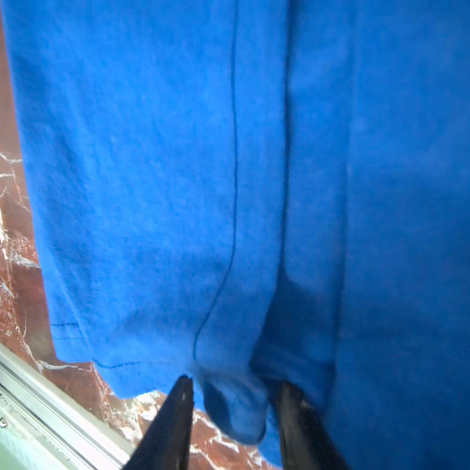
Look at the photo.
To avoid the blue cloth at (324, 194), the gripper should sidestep left.
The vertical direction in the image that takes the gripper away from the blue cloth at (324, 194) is down.
